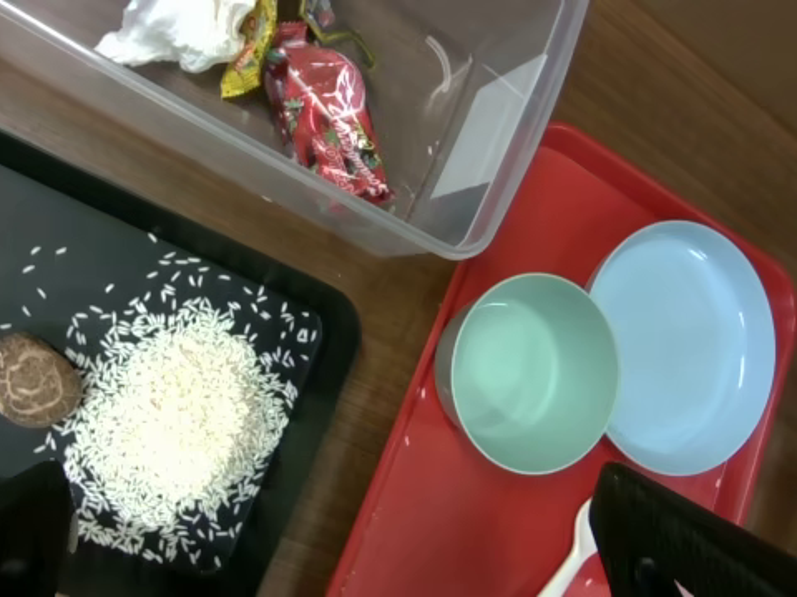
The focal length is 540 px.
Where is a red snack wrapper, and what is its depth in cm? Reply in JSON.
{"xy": [314, 83], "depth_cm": 29.9}
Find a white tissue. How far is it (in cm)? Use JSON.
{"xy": [175, 30], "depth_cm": 28.6}
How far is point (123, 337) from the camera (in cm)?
29.4
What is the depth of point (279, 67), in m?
0.297
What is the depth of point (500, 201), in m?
0.258
